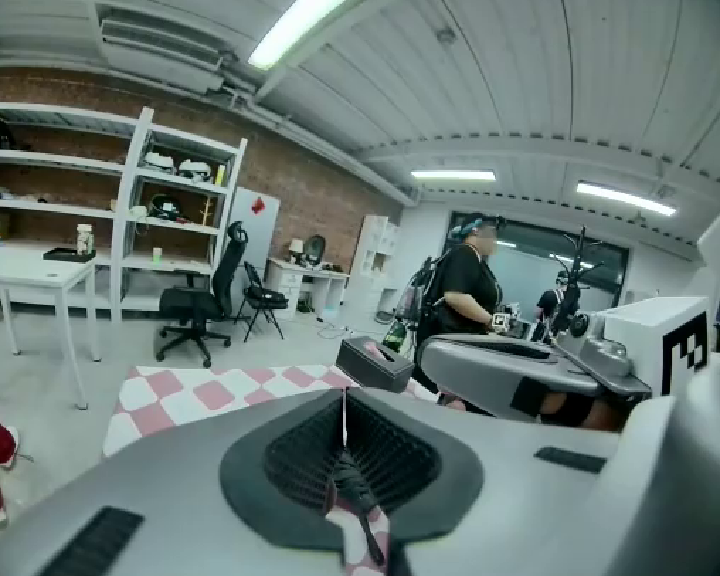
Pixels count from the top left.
### Compute the depth of the office chair at (x=193, y=307) in camera coordinates.
About 4.4 feet.

### Measure the straight-line distance from pixel (x=257, y=117) to the office chair at (x=193, y=307).
About 8.2 feet.

### Estimate depth: pixel (x=482, y=109).
About 5.7 feet.

### how much behind pixel (x=196, y=166) is pixel (x=352, y=206)
About 7.7 feet.

### Distance from camera: which is greater, pixel (x=257, y=117) or pixel (x=316, y=176)?
Pixel (x=316, y=176).

### Does pixel (x=355, y=342) appear closer to the camera than pixel (x=383, y=212) in this picture?
Yes.

